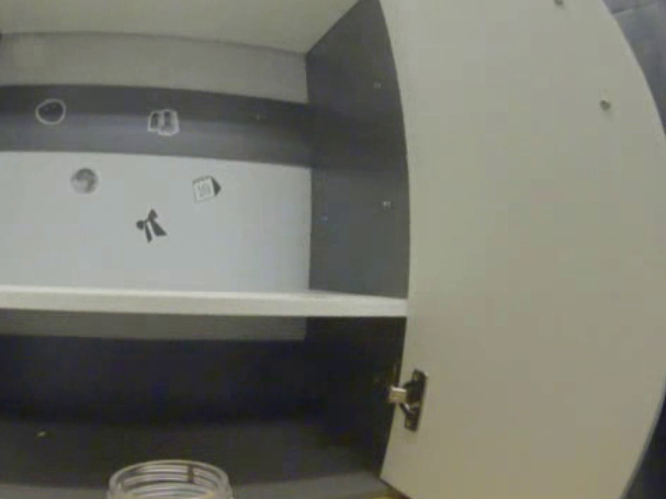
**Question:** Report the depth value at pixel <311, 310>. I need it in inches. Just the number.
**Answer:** 14.7

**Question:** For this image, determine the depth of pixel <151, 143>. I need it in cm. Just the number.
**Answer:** 63.3

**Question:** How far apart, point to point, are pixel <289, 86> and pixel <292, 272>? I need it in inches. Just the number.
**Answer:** 14.4

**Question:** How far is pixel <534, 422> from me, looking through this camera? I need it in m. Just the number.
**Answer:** 0.288

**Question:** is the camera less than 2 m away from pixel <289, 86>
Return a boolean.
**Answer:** True

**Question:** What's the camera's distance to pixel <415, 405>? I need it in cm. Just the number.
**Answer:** 40.4

